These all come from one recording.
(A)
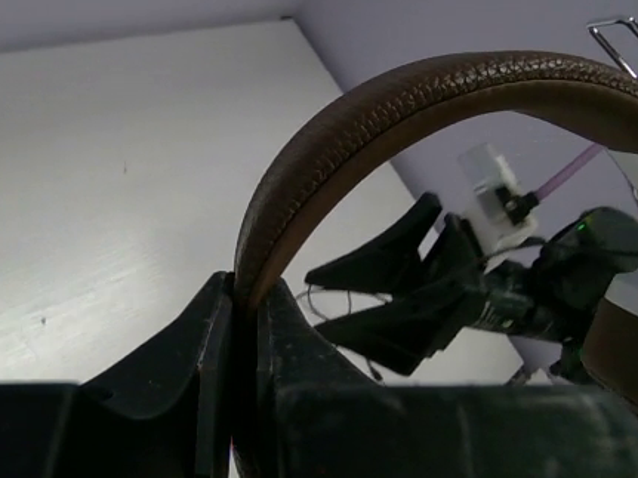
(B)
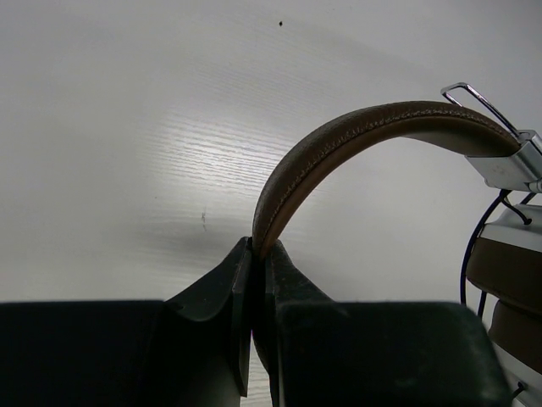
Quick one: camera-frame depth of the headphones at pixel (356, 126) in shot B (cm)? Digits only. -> 11.7
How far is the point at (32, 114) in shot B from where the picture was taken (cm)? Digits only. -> 21.2
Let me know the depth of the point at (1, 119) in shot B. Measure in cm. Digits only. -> 20.5
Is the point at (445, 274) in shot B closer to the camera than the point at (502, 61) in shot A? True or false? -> false
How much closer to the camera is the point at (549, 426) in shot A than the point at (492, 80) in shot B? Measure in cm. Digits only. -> 38.8
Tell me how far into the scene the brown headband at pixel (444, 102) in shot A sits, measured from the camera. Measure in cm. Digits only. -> 11.8
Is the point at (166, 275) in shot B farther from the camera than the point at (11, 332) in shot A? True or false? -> false
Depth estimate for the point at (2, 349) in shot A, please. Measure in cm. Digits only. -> 52.2
